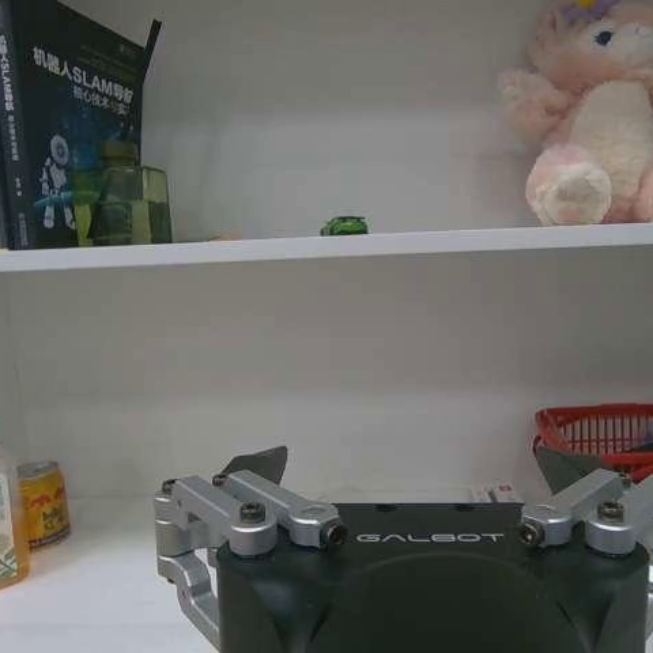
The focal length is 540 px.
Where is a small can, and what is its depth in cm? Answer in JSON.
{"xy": [44, 486], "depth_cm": 62.7}
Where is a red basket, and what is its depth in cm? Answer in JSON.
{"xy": [603, 431], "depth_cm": 71.8}
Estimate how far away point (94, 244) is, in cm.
59.9
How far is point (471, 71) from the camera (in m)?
0.669
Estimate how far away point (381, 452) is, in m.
0.747
